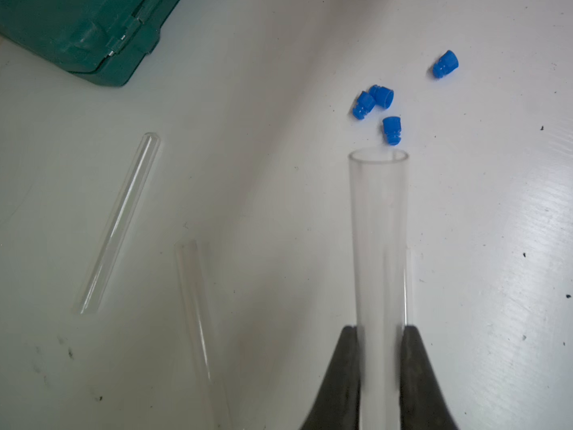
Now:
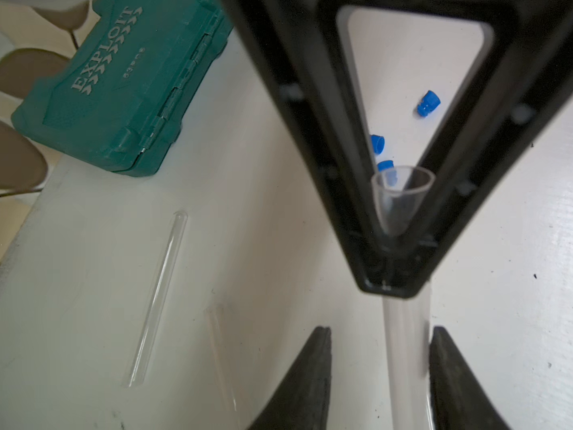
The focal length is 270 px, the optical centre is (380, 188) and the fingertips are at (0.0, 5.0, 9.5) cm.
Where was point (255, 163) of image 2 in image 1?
[247, 95]
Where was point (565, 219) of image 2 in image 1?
[561, 205]
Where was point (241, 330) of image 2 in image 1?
[215, 270]
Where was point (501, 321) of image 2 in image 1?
[486, 292]
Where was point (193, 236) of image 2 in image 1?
[165, 164]
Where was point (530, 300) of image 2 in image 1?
[516, 277]
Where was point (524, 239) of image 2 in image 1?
[520, 218]
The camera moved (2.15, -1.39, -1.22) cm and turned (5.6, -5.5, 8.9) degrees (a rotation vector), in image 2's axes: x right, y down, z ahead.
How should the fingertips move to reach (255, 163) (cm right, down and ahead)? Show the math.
Same point in image 1: (247, 95)
Lens distortion: small, but non-square pixels can throw off triangulation
Depth ≈ 29.2 cm
Right of the camera ≈ -13.5 cm
Down from the camera ≈ -2.5 cm
Offset = (right, down, depth) - fingertips = (-13.5, -2.5, 29.2) - (0.0, 5.0, 9.5) = (-13.5, -7.5, 19.7) cm
If I closed now, would that point be between the fingertips? no
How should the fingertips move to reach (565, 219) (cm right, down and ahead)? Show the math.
Same point in image 1: (561, 205)
Lens distortion: small
Without the rotation = (561, 205) rotated by (-5.6, 5.5, -8.9) degrees = (605, 201)
Shift in x = 605 - 565 = 40 px
Pixels from centre = 605 - 380 = 225 px
Depth = (focal length × move right - pixels from centre × move ahead) / shift = (270 × 2.15 - 225 × (-1.22)) / 40 = (580.5 - (-274.5)) / 40 = 855 / 40 = 21.4 cm
Right of the camera ≈ 14.7 cm
Down from the camera ≈ 2.3 cm
Offset = (right, down, depth) - fingertips = (14.7, 2.3, 21.4) - (0.0, 5.0, 9.5) = (14.7, -2.7, 11.9) cm
If I closed now, would that point be between the fingertips? no
